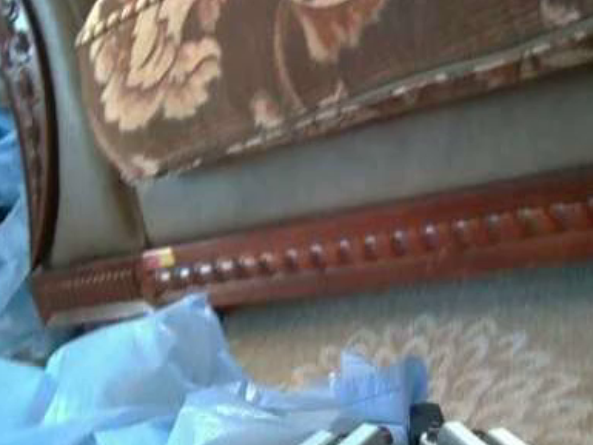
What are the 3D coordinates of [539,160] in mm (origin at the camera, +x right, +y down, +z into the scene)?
(282, -54, 550)

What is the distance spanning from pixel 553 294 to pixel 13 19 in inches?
32.36

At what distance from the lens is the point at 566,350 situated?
1.835 feet

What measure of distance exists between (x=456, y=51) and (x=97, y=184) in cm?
57.2

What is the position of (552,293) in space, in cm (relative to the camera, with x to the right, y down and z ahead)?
(35.9, 7.4, 65.8)

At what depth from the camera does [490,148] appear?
570mm

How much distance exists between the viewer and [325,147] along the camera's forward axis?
657 mm

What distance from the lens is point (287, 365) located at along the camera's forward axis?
753mm

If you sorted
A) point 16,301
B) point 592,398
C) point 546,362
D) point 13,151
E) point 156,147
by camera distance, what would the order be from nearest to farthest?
point 592,398, point 546,362, point 156,147, point 16,301, point 13,151

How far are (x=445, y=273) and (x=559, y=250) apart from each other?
139mm

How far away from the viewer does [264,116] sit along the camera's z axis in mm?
585

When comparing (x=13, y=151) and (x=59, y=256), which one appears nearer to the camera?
(x=59, y=256)

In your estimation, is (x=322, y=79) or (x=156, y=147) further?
(x=156, y=147)

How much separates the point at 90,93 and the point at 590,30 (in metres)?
0.59

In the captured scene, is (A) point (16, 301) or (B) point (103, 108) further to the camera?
(A) point (16, 301)

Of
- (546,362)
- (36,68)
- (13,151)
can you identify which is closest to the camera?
(546,362)

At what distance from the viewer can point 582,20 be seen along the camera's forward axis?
1.372 ft

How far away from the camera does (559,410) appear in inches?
19.31

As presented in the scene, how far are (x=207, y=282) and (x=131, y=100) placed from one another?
0.765 ft

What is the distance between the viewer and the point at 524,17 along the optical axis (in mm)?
439

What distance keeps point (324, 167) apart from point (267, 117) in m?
0.11

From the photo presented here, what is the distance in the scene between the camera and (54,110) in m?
0.81

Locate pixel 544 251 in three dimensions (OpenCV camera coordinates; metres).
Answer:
(0.293, 0.026, 0.557)
